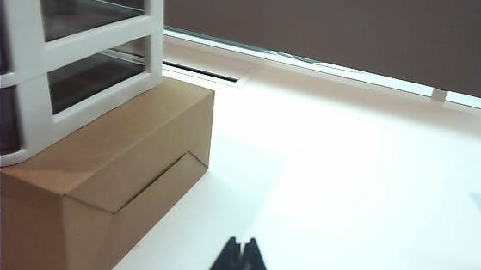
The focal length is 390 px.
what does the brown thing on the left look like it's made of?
It looks like cardboard.
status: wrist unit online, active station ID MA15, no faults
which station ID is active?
MA15
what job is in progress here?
Can't tell, nothing is being gripped
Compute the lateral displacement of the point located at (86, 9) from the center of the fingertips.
12.7 cm to the left
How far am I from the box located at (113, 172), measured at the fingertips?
approximately 18.1 cm
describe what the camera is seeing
A cardboard box sits on a bright white surface with a white-framed, window-like item with dark panes on top of it, and dark panels run along the back.
